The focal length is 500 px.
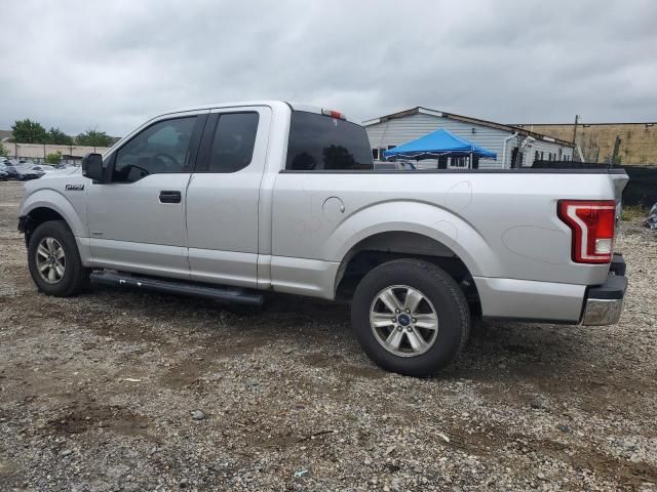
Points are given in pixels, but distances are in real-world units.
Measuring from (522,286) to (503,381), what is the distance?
0.83 meters

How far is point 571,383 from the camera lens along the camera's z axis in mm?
3533

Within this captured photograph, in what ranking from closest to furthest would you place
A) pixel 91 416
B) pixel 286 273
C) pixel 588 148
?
pixel 91 416 → pixel 286 273 → pixel 588 148

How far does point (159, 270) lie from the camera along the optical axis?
178 inches

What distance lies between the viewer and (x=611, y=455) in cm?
264

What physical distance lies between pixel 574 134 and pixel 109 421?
4163 cm

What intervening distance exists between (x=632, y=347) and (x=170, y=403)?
3.76 metres

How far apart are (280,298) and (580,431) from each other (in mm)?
3241

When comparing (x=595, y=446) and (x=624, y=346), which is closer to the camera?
(x=595, y=446)

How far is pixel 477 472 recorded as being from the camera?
2479 millimetres

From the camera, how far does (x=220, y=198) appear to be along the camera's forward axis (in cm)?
406

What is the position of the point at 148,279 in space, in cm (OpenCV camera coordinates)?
(-168, 31, 469)

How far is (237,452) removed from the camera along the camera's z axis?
2621 millimetres

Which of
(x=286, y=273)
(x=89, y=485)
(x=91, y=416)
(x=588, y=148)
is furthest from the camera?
(x=588, y=148)

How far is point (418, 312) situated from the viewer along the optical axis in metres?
3.40

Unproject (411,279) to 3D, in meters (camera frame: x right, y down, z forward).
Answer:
(0.55, 0.22, 3.36)

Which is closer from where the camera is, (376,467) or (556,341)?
(376,467)

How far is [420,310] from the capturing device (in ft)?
11.2

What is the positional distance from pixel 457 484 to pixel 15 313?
173 inches

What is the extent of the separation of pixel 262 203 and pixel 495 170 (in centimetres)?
173

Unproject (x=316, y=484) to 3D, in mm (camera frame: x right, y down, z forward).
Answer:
(-56, 1129, 2377)

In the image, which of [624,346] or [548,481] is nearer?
[548,481]

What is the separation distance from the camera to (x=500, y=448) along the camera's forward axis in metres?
2.69
